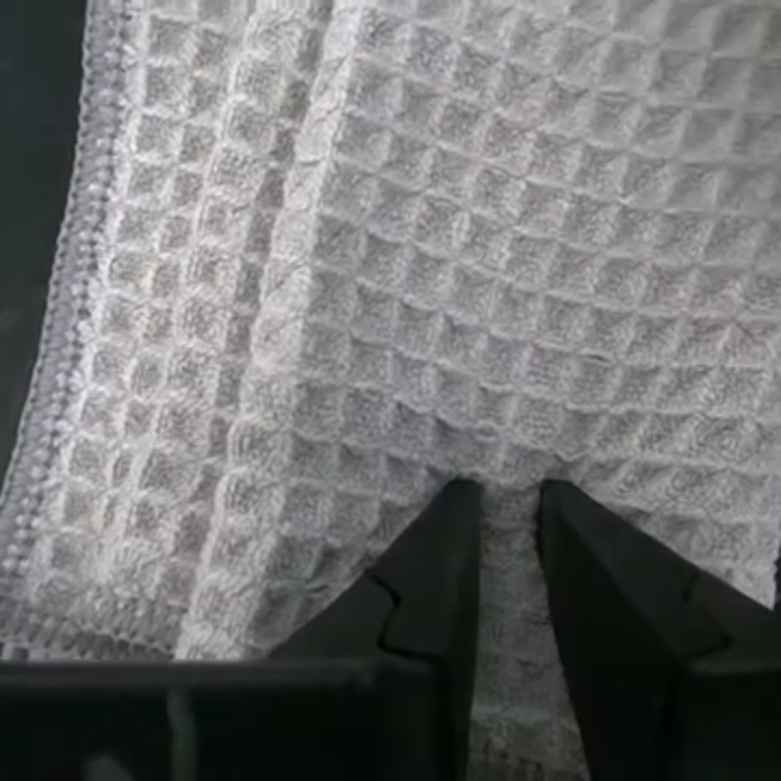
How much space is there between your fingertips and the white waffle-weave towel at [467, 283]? 37 millimeters.
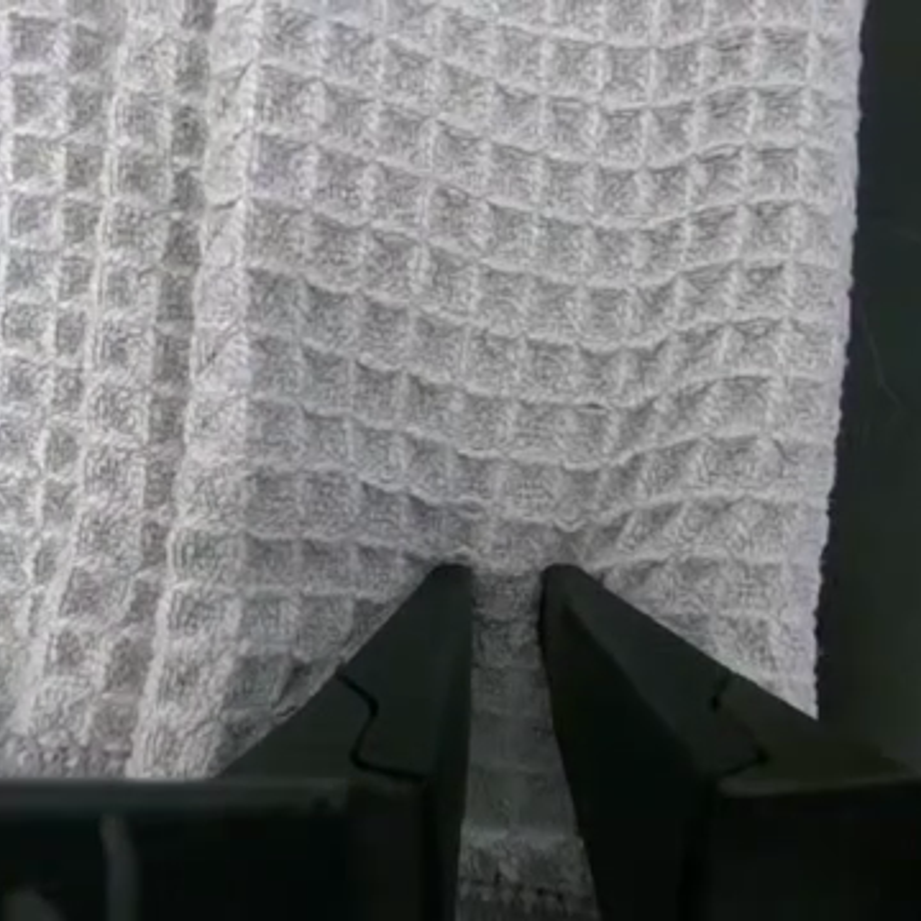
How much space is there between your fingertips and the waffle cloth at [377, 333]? 41 millimeters.
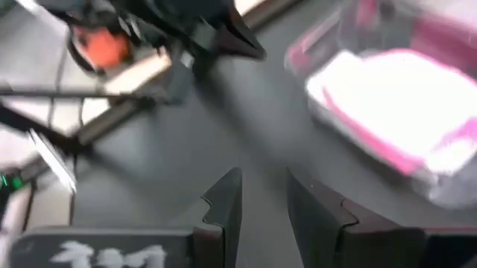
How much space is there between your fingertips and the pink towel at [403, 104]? 259 millimeters.
